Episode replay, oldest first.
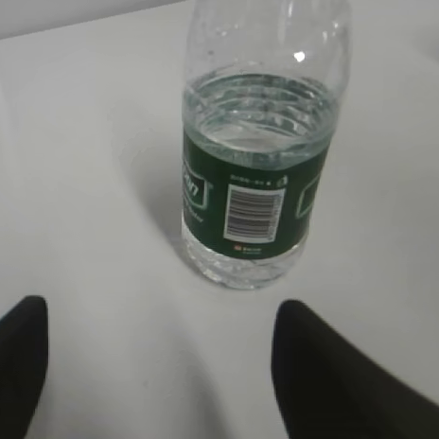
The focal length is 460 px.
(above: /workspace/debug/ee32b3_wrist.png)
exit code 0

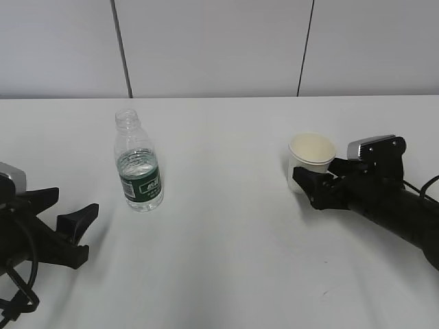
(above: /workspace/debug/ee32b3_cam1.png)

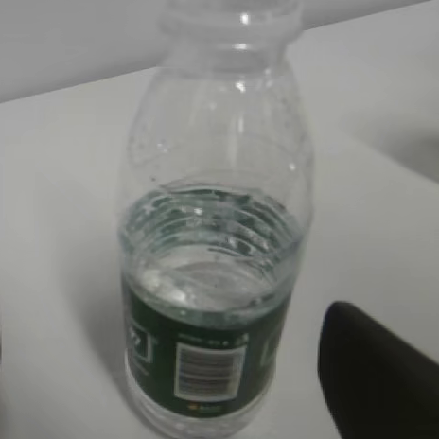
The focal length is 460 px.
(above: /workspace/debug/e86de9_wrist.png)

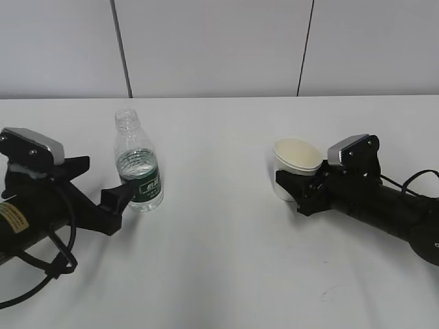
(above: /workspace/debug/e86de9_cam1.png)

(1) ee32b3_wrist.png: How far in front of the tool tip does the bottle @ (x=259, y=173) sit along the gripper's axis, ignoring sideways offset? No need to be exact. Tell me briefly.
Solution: Approximately 57mm.
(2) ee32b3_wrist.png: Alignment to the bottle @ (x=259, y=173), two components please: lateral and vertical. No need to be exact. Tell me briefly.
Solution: About 34mm to the right and 21mm up.
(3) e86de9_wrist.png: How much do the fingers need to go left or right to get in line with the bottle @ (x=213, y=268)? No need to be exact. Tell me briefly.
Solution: Approximately 15mm to the right.
